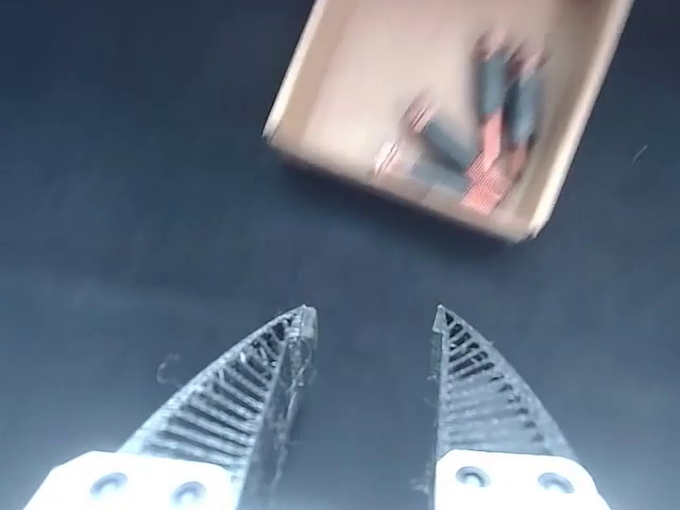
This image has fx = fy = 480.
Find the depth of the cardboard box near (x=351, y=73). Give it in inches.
11.8 inches
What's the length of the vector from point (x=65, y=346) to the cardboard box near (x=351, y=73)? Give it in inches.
10.3 inches
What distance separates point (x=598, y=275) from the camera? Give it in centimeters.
27.5 centimeters
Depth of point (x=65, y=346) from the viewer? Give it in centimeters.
32.9 centimeters
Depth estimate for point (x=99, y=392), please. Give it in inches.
12.6 inches
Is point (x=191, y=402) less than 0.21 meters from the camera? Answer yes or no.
Yes
